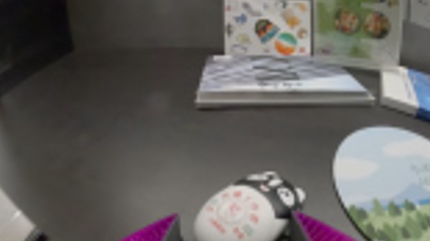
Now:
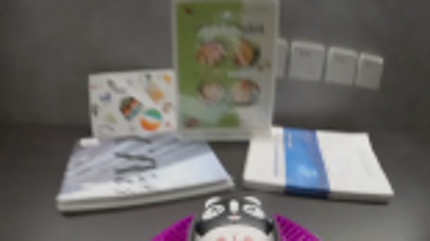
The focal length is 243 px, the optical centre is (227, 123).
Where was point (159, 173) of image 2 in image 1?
[302, 82]
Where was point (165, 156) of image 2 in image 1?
[304, 72]
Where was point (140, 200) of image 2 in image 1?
[287, 100]
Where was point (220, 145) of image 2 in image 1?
[354, 71]
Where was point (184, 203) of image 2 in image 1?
[329, 109]
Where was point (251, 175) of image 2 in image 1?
[388, 94]
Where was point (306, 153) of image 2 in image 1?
[429, 90]
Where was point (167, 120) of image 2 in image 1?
[302, 45]
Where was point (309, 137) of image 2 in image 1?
[429, 79]
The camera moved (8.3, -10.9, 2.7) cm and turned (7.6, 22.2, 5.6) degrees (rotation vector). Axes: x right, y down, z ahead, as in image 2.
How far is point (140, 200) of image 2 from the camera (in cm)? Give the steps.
Match in image 1: (287, 100)
Lens distortion: too large to triangulate
Depth by eye ≈ 35.5 cm
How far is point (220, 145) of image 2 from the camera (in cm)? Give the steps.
Match in image 1: (354, 71)
Lens distortion: too large to triangulate
Depth by eye ≈ 55.5 cm
